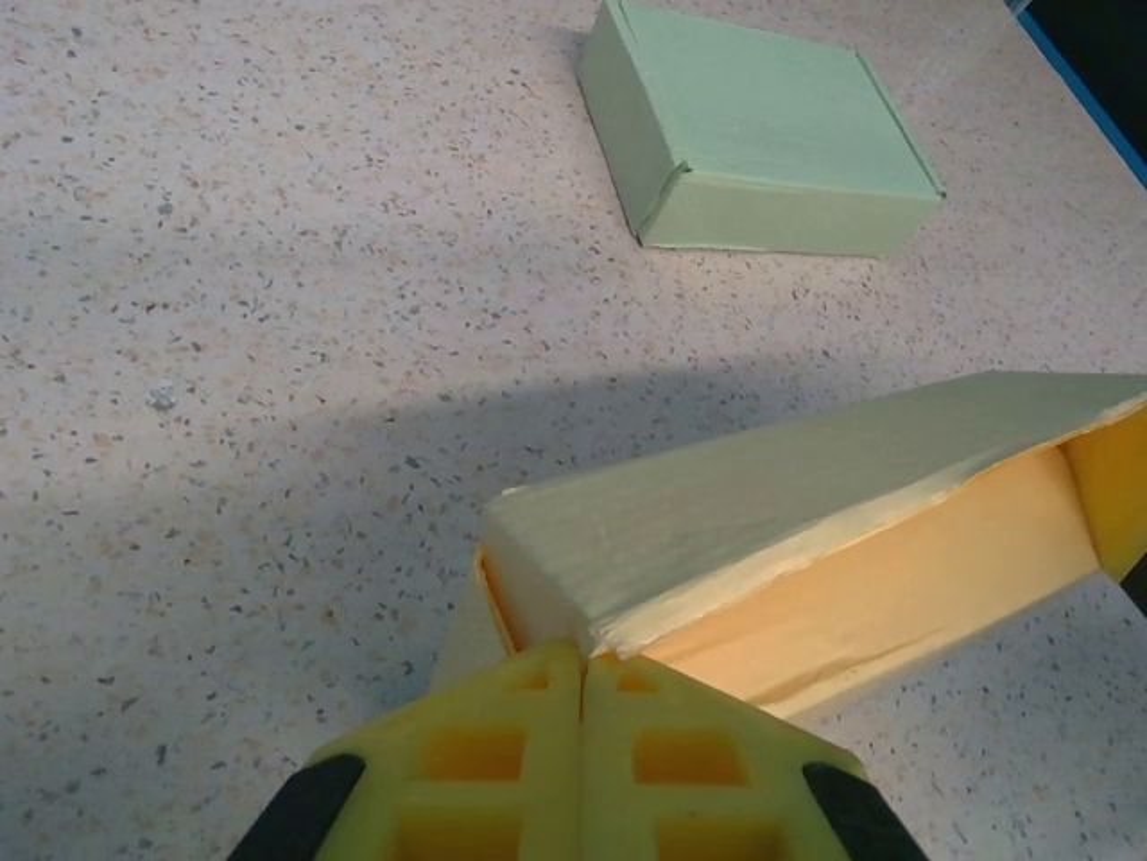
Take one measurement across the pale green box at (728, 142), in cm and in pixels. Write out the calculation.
Actual size ≈ 16.8 cm
Edges: (589, 112), (941, 189)
Apparent size = sqrt((941 - 589)^2 + (189 - 112)^2) = 360 px
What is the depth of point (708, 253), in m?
0.310
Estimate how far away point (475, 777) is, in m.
0.072
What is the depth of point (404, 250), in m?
0.253
